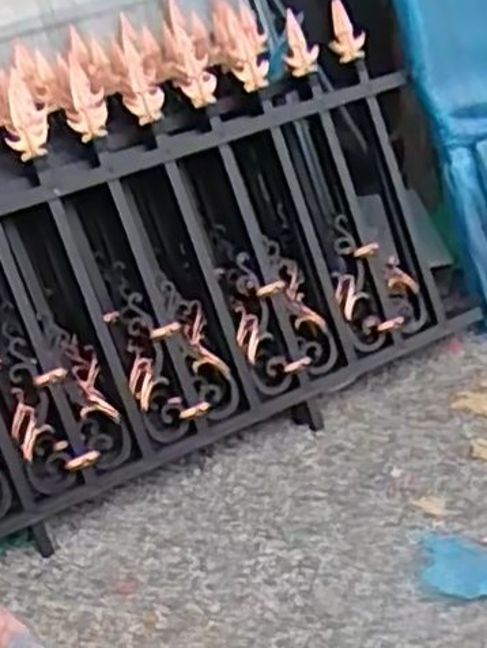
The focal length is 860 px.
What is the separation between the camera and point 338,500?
1.707 metres

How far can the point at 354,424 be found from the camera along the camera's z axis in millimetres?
1910

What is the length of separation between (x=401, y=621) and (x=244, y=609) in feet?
0.875

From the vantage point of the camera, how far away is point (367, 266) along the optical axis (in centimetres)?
196.3

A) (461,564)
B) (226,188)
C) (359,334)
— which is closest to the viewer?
(461,564)

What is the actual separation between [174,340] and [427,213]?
2.662ft

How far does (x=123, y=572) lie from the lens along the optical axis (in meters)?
1.561

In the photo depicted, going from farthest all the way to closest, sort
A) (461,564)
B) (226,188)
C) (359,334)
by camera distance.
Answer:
(359,334) > (226,188) > (461,564)

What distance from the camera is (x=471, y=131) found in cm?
206.5

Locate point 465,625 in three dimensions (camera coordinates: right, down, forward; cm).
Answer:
(37.3, 51.4, 148.7)

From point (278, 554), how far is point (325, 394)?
18.00 inches

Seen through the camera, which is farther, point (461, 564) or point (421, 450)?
point (421, 450)

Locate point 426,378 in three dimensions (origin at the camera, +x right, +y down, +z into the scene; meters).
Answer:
(0.407, 0.128, 2.022)

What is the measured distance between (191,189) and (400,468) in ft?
2.305

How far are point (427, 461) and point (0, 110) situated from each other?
43.17 inches

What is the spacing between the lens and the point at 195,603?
1507 mm

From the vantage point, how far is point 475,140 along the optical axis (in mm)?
2074

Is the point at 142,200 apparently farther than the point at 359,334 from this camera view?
No

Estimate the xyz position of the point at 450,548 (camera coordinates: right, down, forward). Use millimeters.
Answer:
(373, 411, 1605)

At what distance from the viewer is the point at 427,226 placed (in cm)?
224.9

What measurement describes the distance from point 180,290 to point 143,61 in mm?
483

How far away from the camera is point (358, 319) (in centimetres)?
195.9

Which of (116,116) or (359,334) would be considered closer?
(116,116)
